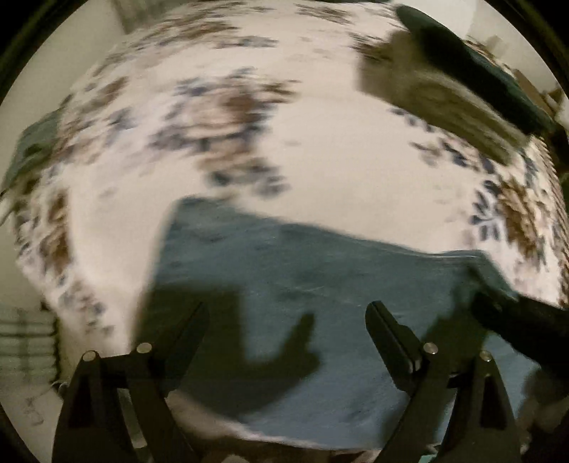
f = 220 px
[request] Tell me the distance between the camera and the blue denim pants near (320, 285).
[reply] 19.5 centimeters
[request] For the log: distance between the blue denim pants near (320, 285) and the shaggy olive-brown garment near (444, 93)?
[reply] 34.0 centimeters
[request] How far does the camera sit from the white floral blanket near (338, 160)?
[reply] 22.8 centimeters
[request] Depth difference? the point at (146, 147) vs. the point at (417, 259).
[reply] 5.4 centimeters
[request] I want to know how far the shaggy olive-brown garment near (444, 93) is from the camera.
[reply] 20.7 centimeters
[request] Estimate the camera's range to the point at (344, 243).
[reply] 20.5 centimeters
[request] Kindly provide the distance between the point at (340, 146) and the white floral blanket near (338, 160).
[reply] 2.1 centimeters
